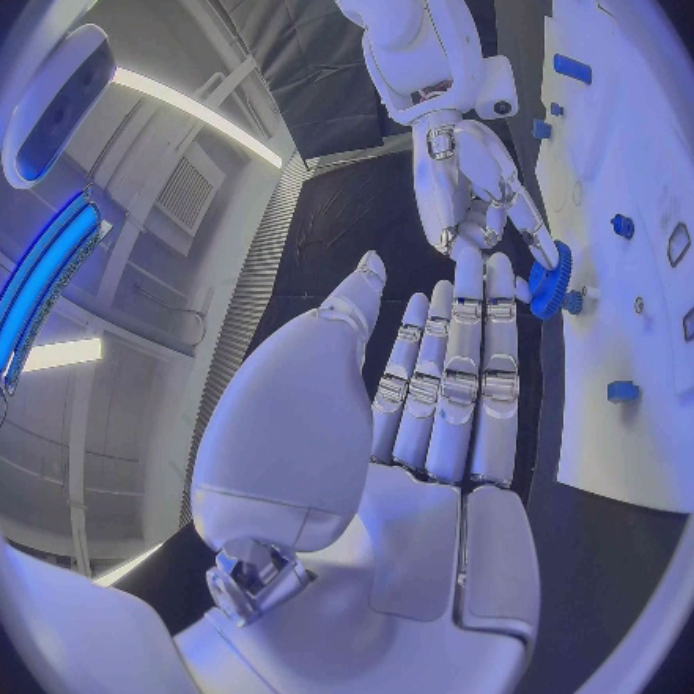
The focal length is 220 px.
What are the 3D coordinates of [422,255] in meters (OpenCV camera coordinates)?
(0.299, -0.289, 0.786)

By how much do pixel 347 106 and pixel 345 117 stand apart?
60 millimetres

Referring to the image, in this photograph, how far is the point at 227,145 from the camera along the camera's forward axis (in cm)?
166.5

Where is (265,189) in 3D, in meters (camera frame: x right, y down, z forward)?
(-0.728, -1.113, 1.623)

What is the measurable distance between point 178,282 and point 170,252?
0.248 m

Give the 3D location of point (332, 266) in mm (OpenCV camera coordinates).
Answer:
(-68, -311, 1004)

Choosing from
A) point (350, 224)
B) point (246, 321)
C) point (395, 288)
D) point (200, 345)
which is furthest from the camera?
point (200, 345)

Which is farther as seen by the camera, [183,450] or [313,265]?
[183,450]

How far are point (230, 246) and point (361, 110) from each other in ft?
4.710

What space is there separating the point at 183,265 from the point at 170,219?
373 mm

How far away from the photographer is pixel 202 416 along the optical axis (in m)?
1.390

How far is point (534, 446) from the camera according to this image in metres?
0.457

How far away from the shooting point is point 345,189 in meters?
1.110

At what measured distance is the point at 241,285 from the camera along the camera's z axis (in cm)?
142.9

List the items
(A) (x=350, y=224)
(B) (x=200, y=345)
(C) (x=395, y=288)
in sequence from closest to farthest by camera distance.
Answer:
(C) (x=395, y=288), (A) (x=350, y=224), (B) (x=200, y=345)

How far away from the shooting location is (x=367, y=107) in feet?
2.963

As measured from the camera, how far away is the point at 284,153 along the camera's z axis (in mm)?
1671

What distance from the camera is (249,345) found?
1207mm

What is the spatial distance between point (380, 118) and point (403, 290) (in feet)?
2.927

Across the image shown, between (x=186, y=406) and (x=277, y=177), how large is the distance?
5.928ft

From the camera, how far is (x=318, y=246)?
1089 millimetres

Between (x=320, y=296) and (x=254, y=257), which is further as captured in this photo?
(x=254, y=257)

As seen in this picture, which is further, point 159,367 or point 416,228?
point 159,367
